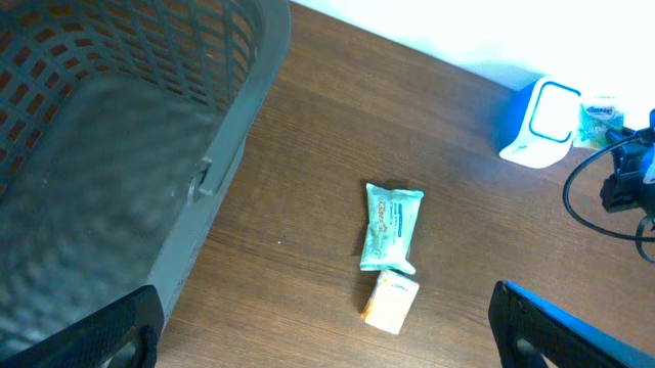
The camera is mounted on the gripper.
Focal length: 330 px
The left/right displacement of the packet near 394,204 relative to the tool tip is 97 mm to the right.
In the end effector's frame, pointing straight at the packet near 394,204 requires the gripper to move down.
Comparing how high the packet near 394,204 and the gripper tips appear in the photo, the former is higher.
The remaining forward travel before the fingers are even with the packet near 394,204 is 357 mm.
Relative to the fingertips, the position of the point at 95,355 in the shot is lower.
